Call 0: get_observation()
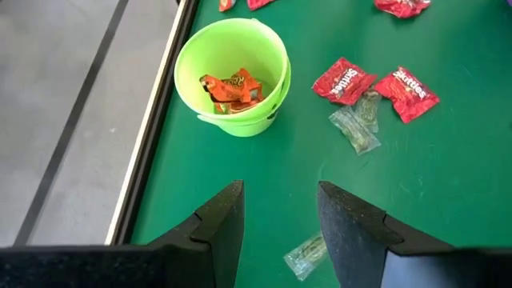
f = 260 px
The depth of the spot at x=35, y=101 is 64 inches.
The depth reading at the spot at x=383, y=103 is 16 inches.
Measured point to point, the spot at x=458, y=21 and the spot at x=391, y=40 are 4 inches apart.
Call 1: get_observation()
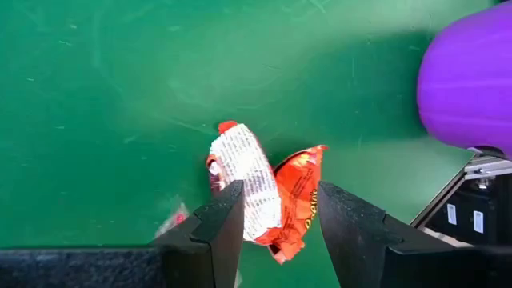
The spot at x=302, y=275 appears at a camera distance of 8 inches.
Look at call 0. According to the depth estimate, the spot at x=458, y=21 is 17 inches from the camera.
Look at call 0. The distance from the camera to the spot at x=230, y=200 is 3 inches.
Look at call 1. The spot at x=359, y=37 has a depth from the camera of 7 inches.
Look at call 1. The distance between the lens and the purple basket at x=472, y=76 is 7 inches.
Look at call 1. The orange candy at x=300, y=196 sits 6 inches from the camera.
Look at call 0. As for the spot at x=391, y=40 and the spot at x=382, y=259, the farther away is the spot at x=391, y=40.
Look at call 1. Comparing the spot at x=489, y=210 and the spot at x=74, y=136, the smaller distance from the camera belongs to the spot at x=74, y=136.
